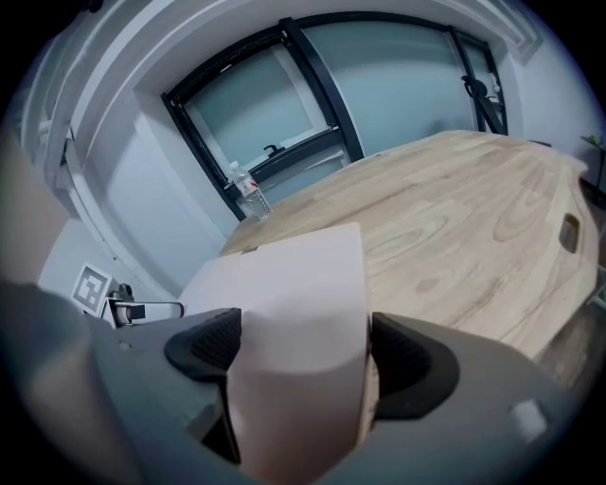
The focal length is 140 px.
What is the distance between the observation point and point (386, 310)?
118mm

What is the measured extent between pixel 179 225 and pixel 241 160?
0.593 m

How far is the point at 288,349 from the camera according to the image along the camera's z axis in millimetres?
67

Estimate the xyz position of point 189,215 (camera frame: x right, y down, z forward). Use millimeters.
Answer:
(-646, -149, 678)

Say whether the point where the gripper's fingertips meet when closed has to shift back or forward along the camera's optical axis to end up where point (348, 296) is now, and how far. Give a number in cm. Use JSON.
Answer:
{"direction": "back", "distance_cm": 2.6}

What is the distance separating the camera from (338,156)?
0.902 meters

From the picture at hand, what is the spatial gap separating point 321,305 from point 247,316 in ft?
0.185

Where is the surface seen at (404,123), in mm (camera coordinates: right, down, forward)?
(762, -894, 760)

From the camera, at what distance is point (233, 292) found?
0.381ft

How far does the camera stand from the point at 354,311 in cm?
7.2

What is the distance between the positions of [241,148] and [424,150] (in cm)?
102.1

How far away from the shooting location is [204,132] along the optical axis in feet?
2.358

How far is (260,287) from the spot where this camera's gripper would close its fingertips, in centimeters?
3.2

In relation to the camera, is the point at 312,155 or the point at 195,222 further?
the point at 312,155

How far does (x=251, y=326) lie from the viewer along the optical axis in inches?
3.44

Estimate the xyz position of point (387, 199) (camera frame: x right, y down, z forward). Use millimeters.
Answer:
(167, -85, 256)

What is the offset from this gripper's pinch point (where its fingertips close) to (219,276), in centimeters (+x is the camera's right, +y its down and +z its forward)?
(-8.7, -1.5, 3.6)

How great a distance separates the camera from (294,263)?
0.114 metres

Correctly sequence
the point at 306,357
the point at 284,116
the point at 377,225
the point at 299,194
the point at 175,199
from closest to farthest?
the point at 306,357 → the point at 377,225 → the point at 299,194 → the point at 175,199 → the point at 284,116

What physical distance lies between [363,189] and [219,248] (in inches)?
33.23

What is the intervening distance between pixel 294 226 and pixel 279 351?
0.982ft

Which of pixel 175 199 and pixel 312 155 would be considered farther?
pixel 312 155

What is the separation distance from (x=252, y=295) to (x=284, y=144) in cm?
101.7

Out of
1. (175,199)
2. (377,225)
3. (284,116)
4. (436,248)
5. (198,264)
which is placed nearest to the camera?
(436,248)

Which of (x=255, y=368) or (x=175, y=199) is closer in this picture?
(x=255, y=368)

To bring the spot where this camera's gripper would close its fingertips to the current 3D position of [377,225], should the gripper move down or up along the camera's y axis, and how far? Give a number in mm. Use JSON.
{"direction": "up", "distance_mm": 78}

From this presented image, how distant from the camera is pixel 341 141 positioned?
2.672 ft
